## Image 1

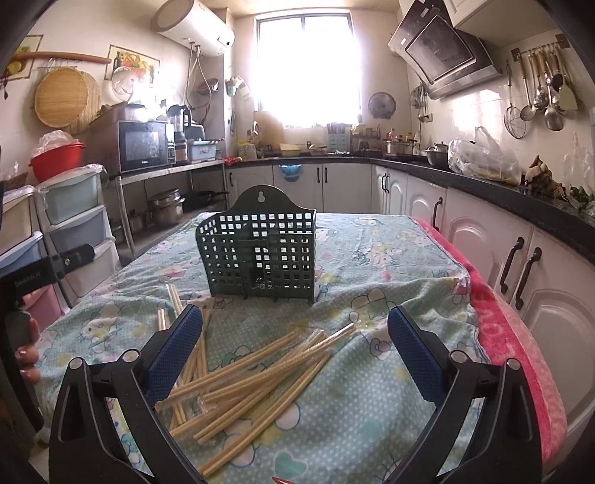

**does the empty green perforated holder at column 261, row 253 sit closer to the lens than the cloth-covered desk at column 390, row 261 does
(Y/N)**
Y.

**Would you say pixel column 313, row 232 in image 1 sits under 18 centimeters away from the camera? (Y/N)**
N.

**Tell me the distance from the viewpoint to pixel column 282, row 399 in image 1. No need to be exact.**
18 centimeters.

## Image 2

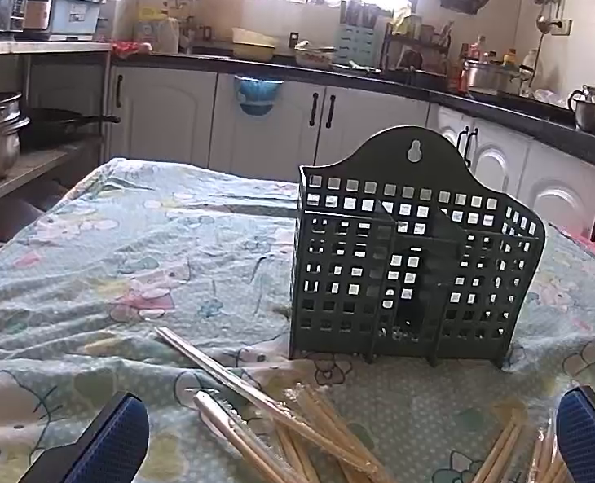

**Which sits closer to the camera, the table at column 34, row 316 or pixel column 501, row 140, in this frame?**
The table at column 34, row 316.

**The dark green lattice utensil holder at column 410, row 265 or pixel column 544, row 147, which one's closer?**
The dark green lattice utensil holder at column 410, row 265.

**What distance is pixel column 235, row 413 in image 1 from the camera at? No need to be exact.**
16 centimeters.

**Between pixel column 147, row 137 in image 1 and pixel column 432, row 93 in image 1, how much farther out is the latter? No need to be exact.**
31 centimeters.

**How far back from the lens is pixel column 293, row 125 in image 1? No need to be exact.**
223 centimeters.

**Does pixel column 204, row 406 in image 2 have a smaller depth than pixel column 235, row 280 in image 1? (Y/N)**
Y.

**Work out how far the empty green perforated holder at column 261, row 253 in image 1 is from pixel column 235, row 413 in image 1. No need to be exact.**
22 centimeters.

